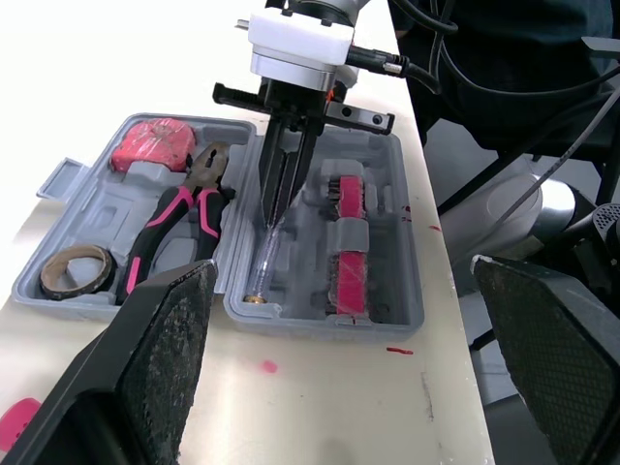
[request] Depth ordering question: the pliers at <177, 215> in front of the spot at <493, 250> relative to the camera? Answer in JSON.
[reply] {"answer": true}
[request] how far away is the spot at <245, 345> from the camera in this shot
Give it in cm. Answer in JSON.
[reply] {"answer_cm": 23.2}
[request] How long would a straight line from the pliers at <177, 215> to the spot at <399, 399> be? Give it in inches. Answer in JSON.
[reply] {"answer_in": 7.2}
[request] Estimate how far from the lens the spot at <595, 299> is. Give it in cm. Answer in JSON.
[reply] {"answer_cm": 7.1}
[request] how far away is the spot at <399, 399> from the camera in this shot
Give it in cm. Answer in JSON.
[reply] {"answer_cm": 21.6}
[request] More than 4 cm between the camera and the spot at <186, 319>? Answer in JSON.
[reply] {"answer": true}
